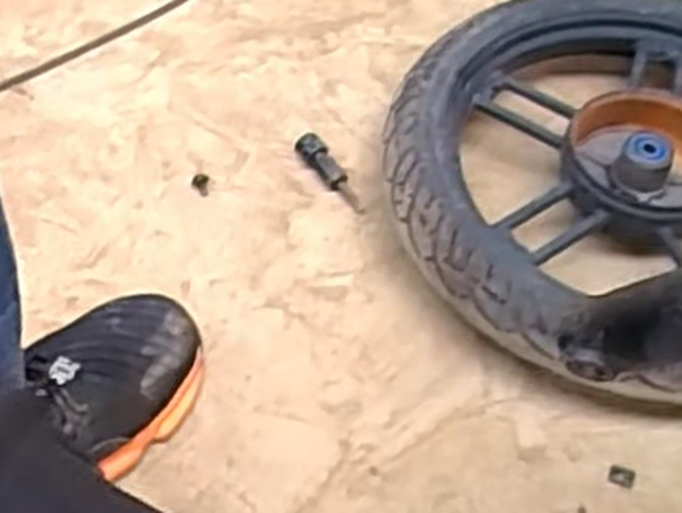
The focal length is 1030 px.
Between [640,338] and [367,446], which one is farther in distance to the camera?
[367,446]

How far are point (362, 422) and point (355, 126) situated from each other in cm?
27.3

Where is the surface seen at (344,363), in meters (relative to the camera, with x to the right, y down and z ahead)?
(0.002, 0.074, 0.726)

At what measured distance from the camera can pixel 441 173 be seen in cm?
73.7

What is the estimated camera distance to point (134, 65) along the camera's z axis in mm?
909

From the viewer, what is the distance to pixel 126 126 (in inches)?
33.94

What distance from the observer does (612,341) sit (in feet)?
1.32

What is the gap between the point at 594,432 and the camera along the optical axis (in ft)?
2.29

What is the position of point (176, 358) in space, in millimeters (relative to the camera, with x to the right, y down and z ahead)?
(-107, 66, 670)

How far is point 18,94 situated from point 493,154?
0.41 m

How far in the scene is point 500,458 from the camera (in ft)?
2.25

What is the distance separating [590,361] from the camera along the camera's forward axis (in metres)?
0.42

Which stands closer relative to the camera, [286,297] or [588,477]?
[588,477]

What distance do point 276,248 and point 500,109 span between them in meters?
0.21

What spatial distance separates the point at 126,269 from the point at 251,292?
9.6cm

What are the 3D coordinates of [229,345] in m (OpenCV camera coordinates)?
(-0.079, 0.063, 0.734)

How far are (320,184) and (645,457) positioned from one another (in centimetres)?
31.5

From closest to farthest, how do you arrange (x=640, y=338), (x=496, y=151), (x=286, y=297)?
(x=640, y=338)
(x=286, y=297)
(x=496, y=151)

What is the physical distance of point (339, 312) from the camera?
0.75 metres

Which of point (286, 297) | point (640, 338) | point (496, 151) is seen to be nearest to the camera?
point (640, 338)

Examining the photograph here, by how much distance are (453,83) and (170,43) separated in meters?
0.28

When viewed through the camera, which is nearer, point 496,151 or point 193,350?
point 193,350

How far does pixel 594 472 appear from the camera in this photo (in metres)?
0.68
